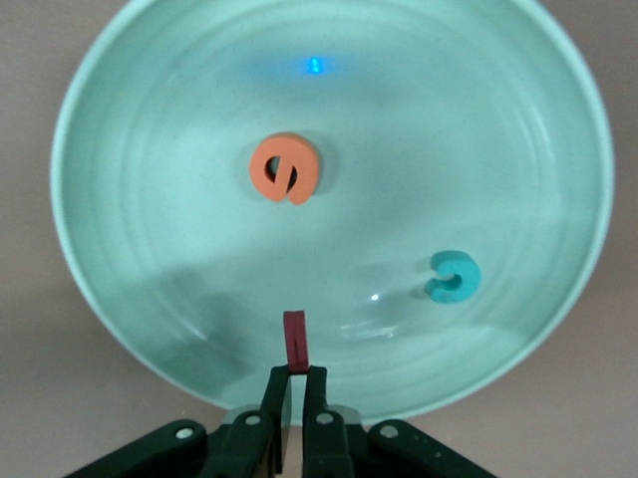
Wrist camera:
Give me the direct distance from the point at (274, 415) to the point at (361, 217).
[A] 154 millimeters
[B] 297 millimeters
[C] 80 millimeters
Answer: C
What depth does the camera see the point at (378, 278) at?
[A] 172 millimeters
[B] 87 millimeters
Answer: A
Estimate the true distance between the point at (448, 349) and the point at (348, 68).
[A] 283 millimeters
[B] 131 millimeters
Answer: B
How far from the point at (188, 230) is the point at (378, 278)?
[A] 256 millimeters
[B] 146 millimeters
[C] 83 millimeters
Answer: C
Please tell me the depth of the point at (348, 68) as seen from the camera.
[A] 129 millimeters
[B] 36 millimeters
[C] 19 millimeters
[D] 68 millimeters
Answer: A
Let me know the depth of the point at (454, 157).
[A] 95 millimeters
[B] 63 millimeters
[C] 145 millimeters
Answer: C
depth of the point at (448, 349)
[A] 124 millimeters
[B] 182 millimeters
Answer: B
